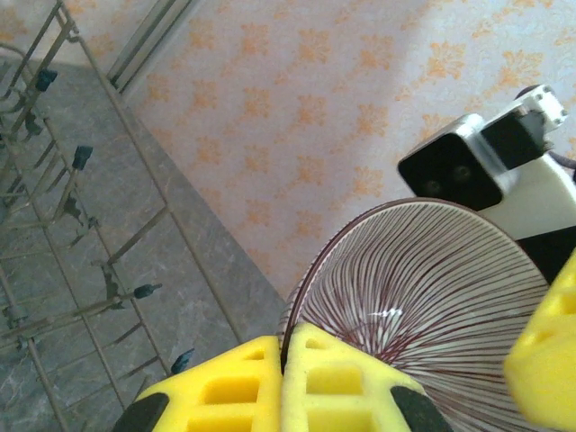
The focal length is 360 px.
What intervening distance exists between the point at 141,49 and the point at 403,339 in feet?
2.052

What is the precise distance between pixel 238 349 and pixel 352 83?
51.5 centimetres

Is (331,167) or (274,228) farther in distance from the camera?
(274,228)

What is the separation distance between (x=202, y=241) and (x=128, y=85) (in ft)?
1.078

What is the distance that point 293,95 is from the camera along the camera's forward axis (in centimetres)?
55.8

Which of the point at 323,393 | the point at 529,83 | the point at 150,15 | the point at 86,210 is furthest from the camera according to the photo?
the point at 150,15

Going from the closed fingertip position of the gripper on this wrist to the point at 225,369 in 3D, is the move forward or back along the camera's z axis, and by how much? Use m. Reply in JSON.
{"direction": "back", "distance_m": 0.022}

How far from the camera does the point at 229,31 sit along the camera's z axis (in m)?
0.561

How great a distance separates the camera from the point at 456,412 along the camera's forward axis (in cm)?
13.3

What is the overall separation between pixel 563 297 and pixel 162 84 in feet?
2.135

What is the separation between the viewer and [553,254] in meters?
0.148

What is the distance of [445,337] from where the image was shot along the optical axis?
0.143m

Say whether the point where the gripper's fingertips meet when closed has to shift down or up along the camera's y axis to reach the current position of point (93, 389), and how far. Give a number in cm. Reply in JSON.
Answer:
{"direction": "down", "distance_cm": 11.4}

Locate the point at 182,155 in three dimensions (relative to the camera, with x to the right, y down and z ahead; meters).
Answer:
(-0.186, -0.113, 0.649)

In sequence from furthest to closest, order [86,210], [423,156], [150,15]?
[150,15], [86,210], [423,156]

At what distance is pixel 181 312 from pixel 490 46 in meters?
0.522

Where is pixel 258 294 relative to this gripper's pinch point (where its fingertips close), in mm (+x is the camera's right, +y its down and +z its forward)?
(-40, 88, 463)

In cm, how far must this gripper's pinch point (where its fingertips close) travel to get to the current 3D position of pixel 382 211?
5.1

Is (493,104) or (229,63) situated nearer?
(493,104)

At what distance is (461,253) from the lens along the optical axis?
13.0cm

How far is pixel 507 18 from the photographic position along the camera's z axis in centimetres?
44.8

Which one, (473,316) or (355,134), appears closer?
(473,316)

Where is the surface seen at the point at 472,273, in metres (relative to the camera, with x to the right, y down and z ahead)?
(0.073, 0.022, 0.136)

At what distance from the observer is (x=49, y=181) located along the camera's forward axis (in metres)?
0.386

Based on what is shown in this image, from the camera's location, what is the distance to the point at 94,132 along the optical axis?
19.10 inches

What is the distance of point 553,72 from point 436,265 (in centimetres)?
47.2

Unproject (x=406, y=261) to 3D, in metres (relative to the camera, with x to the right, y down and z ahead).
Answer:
(0.046, 0.017, 0.133)
